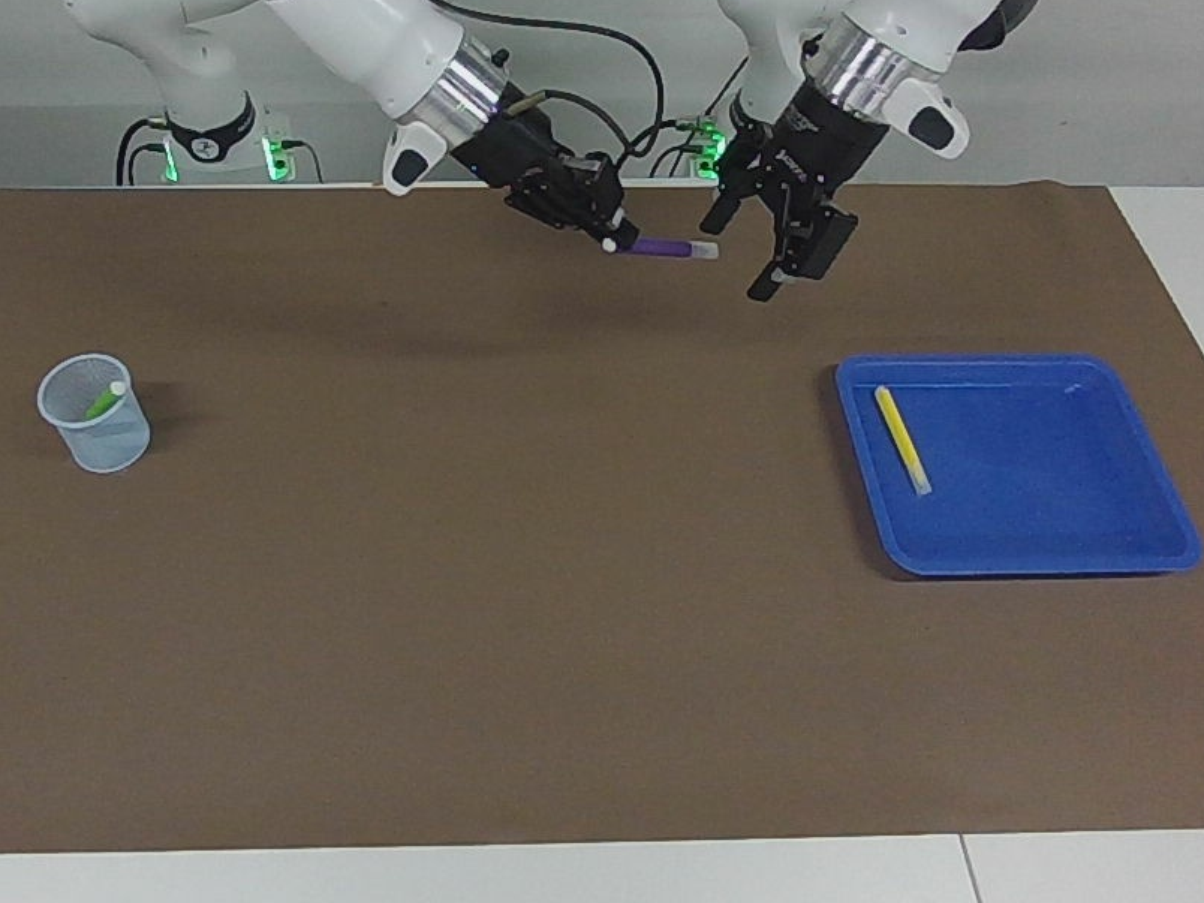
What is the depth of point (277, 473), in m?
0.988
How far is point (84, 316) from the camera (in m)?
1.102
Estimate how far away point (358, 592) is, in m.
0.912
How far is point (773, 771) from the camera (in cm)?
82.2
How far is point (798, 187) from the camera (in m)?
0.723
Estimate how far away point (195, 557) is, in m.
0.929
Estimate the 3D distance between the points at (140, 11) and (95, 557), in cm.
64.0
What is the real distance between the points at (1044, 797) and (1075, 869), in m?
0.056
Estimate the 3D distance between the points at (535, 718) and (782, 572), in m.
0.291
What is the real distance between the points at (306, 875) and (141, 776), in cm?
17.2
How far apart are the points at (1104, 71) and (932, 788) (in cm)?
172.0
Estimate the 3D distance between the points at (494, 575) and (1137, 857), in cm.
60.6
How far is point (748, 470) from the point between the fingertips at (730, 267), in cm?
29.1
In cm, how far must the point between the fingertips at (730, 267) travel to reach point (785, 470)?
30.3
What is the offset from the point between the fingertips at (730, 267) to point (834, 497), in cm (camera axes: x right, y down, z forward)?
15.6, 22.7, 17.9
